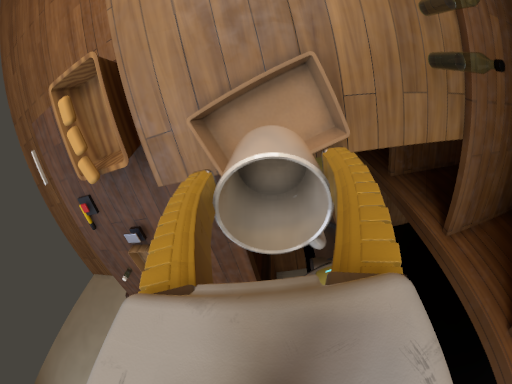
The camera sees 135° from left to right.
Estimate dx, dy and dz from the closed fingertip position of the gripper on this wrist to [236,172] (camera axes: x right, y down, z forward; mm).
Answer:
(-31, -9, 67)

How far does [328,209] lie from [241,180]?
0.117 m

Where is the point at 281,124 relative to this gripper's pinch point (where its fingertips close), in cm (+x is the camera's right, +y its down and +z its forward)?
(4.6, -13.4, 28.8)

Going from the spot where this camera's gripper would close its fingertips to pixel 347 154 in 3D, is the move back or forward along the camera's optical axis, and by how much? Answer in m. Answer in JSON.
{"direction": "back", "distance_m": 0.034}

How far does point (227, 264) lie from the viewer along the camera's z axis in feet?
3.089

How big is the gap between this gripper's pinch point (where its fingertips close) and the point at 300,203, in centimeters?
6.4

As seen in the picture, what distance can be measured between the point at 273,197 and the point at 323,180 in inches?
4.39

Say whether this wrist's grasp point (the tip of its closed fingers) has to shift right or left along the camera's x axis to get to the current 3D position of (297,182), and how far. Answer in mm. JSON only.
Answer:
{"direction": "right", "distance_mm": 37}

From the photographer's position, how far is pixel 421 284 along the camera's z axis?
1180mm

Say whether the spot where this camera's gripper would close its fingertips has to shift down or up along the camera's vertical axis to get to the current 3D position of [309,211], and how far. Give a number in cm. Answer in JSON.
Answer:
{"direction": "down", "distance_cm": 3.0}

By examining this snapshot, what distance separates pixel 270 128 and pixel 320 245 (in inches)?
4.71

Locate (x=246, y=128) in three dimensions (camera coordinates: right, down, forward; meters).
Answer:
(-0.021, -0.140, 0.464)

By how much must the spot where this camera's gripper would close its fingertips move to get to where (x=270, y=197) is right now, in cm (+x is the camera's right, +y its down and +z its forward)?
(0.7, 1.9, 8.2)

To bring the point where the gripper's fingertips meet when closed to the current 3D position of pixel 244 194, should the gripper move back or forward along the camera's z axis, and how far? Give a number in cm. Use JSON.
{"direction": "forward", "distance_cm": 6.4}

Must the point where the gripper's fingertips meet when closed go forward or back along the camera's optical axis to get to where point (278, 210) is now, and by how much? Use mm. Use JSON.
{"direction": "forward", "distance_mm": 59}

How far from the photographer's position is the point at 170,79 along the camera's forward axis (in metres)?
0.415

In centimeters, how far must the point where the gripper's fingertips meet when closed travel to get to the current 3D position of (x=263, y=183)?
8.0

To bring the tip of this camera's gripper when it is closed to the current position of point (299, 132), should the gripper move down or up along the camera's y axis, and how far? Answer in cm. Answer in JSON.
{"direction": "up", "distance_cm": 11.9}

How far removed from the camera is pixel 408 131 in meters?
0.436

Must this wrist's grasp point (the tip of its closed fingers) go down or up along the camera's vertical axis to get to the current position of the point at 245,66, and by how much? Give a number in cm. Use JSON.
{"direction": "up", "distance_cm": 24.9}
